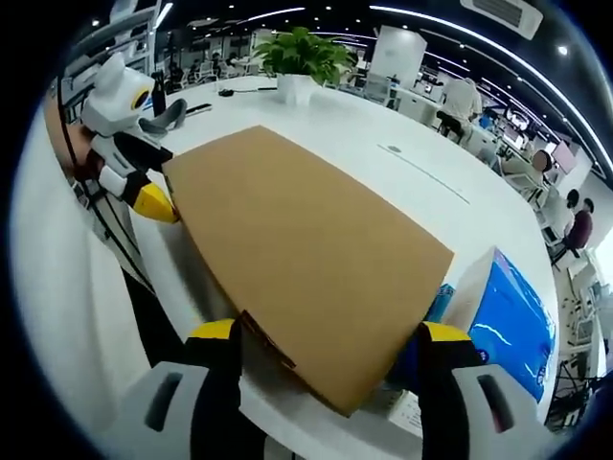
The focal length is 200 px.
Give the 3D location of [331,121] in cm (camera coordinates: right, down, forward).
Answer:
(2.9, -36.1, 57.5)

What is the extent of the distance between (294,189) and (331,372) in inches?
5.51

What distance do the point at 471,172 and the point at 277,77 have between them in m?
0.82

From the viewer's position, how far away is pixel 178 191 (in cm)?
15.4

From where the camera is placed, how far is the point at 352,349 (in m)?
0.09

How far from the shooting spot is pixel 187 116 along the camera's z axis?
512 millimetres

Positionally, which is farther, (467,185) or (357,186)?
(467,185)

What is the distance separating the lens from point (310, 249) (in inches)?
5.03

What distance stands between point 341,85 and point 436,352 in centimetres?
317.1

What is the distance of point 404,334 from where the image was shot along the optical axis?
99 millimetres

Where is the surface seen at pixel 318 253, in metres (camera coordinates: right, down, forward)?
(-0.003, 0.012, 0.127)

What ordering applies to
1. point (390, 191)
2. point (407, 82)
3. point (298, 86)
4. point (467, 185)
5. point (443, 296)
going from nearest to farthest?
point (443, 296) < point (390, 191) < point (467, 185) < point (298, 86) < point (407, 82)

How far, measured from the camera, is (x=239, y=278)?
11.0 centimetres

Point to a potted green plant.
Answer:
(302, 57)

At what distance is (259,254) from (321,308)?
0.05 m

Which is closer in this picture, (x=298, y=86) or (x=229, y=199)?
(x=229, y=199)

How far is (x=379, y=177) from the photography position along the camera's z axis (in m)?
0.39

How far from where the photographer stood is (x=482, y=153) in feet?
6.42
